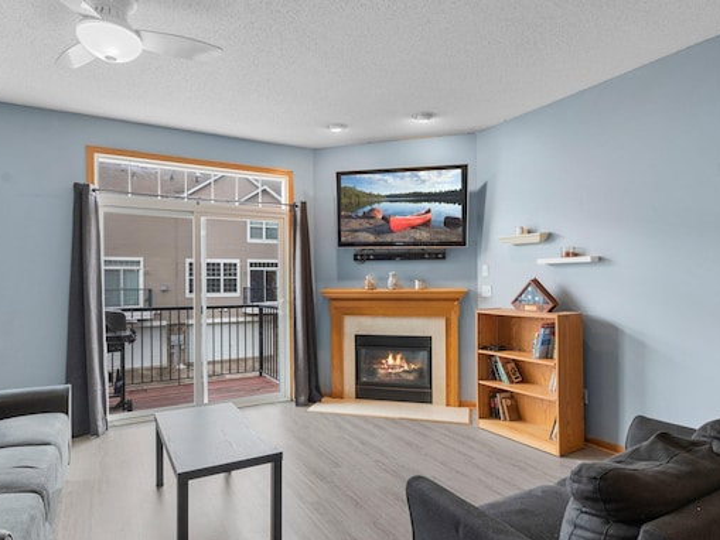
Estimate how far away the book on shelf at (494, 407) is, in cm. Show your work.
Edges: (494, 391), (496, 419)
Physical size: about 25.3 cm
Apparent size = sqrt((496 - 494)^2 + (419 - 391)^2) = 28 px
Focal length: about 430 px
Depth = focal length * physical size / apparent size = 430 * 25.3 / 28 = 388.5 cm
